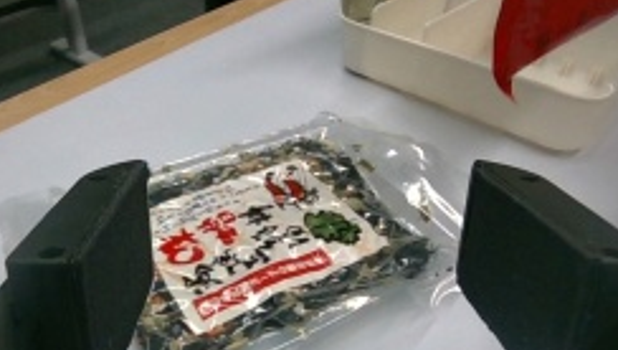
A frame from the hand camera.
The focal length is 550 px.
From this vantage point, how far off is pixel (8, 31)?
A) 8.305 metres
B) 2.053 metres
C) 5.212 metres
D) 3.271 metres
B
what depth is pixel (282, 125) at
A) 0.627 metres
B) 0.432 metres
B
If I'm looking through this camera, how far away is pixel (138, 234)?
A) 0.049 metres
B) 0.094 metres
B
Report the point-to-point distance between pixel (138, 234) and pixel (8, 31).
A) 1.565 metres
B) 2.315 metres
B
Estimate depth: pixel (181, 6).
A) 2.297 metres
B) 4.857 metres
A
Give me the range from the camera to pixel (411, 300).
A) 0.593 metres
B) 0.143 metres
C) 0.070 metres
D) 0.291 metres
D
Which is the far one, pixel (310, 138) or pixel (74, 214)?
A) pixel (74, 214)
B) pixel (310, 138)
B
